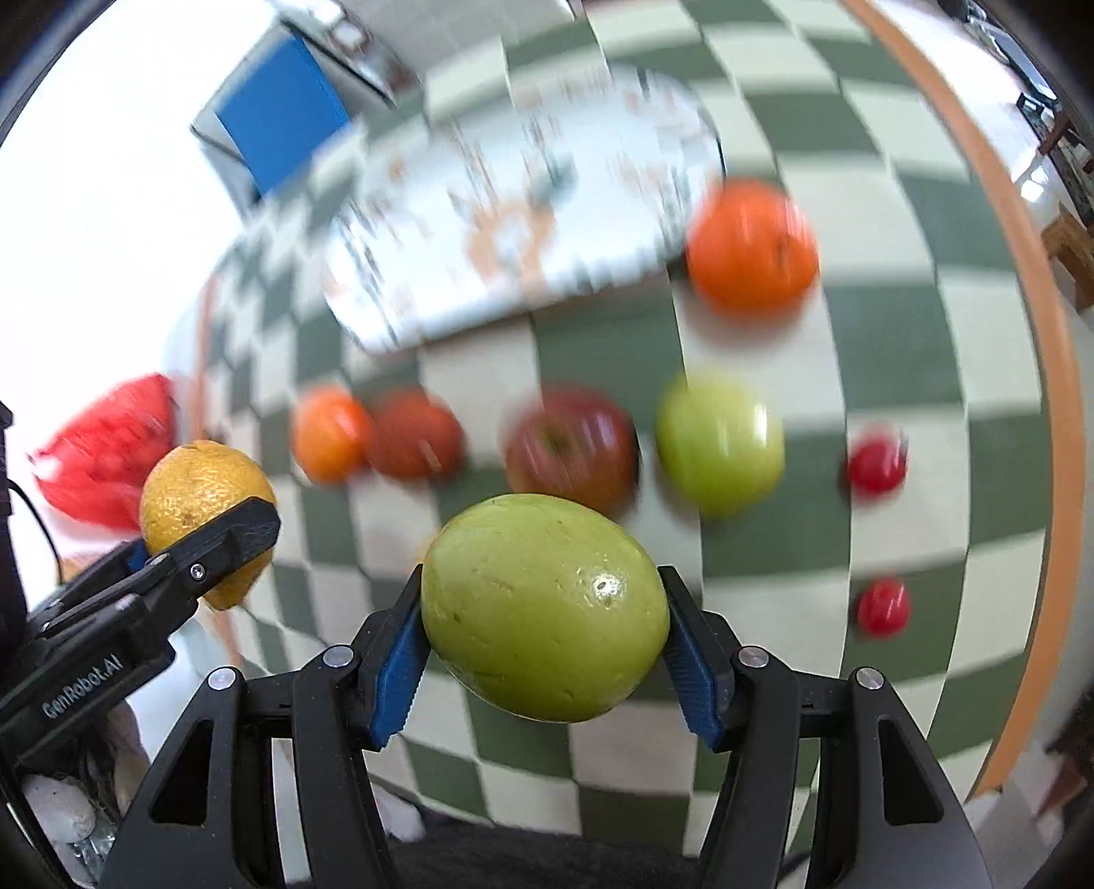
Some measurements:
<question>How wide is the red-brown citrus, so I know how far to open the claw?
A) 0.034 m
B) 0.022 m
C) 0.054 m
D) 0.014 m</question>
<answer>C</answer>
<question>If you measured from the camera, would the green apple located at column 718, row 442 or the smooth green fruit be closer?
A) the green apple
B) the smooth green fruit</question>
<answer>B</answer>
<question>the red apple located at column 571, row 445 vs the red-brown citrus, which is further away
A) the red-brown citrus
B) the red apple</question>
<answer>A</answer>
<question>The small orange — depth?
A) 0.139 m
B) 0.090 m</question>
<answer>A</answer>
